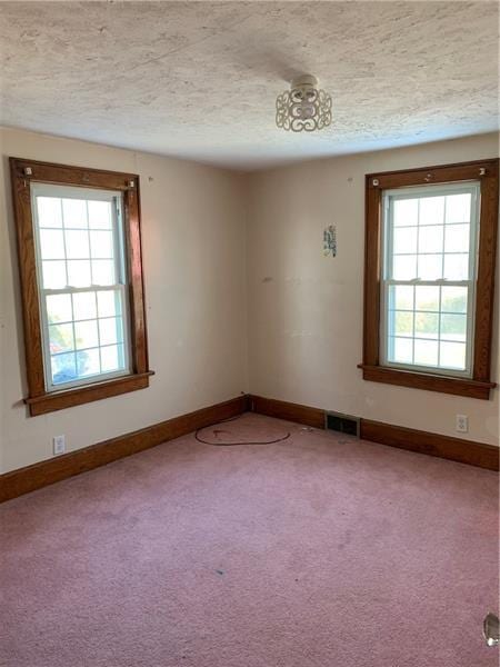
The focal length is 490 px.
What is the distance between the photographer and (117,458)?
12.4 ft

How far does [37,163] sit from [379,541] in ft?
10.1

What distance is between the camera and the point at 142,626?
206cm

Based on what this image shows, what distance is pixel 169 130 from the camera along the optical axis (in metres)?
3.11

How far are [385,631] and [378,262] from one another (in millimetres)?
2659

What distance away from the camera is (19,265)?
10.3ft

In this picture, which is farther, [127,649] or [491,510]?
[491,510]

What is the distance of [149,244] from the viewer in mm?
3938

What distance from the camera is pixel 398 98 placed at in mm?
2521

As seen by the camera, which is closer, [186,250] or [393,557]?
[393,557]

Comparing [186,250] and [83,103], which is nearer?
[83,103]

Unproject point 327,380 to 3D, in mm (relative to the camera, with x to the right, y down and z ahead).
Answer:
(686, 420, 4371)

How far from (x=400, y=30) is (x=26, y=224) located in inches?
95.1

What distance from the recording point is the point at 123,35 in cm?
176

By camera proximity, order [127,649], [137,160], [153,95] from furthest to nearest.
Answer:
[137,160], [153,95], [127,649]

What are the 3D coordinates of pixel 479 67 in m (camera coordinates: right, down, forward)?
(0.99, -1.15, 2.12)

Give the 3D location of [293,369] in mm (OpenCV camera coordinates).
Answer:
(409, 337, 4590)

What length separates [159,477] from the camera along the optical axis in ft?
11.4

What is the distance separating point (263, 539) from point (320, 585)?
0.46 m

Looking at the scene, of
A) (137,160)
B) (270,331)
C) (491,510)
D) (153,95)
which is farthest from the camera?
(270,331)

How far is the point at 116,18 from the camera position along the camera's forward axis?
164 centimetres

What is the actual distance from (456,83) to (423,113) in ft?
1.65

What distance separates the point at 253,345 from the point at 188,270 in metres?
1.07
